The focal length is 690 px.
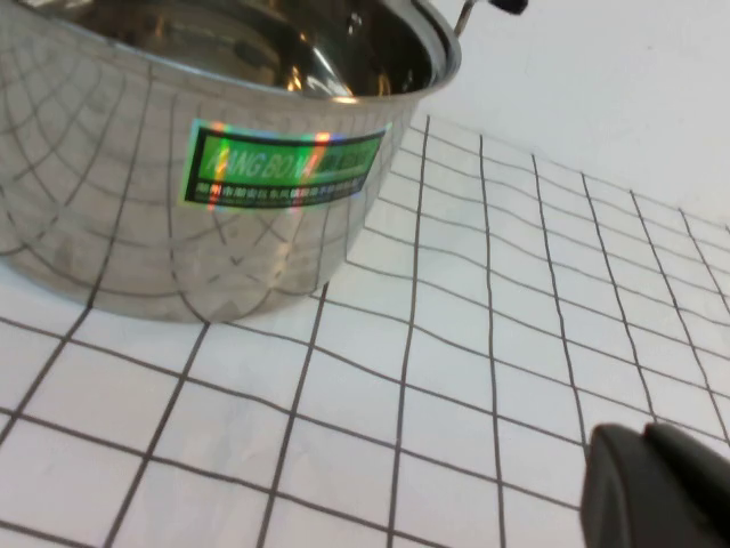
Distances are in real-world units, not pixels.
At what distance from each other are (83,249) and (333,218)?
0.334ft

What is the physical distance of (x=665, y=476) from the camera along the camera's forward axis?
0.315 ft

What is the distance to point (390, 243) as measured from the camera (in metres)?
0.409

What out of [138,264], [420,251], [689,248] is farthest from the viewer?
[689,248]

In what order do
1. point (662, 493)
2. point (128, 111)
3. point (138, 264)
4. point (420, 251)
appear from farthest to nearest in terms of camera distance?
point (420, 251)
point (138, 264)
point (128, 111)
point (662, 493)

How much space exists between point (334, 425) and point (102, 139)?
0.145 m

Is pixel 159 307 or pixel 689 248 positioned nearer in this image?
pixel 159 307

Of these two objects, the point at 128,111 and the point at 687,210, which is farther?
the point at 687,210

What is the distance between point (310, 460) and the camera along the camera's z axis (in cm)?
27.5

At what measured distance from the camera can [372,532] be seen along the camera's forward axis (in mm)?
262

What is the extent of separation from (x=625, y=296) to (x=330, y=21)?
26.1cm

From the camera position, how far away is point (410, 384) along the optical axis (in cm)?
32.8

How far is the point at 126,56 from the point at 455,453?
0.206 meters

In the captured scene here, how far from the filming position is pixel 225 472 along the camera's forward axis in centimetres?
25.7

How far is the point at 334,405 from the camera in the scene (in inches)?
11.84

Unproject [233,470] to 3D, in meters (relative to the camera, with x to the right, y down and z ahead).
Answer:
(-0.048, 0.068, 0.259)

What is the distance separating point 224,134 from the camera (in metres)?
0.229

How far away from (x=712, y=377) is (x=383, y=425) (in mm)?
243

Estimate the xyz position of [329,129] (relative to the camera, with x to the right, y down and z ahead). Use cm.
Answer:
(-1.2, -5.7, 24.8)

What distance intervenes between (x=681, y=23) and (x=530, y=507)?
0.378 metres

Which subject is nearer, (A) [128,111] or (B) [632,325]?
(A) [128,111]

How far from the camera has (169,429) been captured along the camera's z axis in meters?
0.261

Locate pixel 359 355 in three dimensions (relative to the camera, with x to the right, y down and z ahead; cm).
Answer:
(-0.1, 3.2, 33.0)
